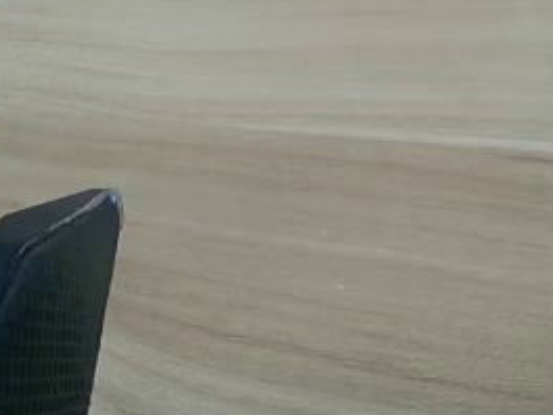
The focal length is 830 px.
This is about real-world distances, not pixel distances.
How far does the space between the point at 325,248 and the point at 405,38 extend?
58mm

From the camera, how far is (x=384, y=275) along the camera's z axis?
0.524 feet

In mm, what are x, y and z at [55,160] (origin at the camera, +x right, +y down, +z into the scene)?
(-52, -12, 197)

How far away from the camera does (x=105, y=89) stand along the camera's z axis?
8.08 inches

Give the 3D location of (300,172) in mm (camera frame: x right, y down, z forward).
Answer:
(5, -8, 179)

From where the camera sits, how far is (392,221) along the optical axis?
0.545 ft

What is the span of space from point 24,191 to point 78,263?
111 millimetres

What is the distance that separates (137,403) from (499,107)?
95 mm

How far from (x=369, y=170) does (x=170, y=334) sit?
0.173 feet

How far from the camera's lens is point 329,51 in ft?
0.639

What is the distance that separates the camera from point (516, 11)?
18.9cm

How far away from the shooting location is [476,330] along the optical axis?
0.149 metres

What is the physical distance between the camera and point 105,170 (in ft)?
0.630

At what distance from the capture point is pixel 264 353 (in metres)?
0.157

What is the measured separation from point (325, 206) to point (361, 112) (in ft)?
0.082

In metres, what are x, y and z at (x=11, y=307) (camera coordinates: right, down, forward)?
(-0.022, 0.008, 0.072)

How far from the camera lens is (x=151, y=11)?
0.710 ft

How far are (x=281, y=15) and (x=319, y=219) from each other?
6.2 cm
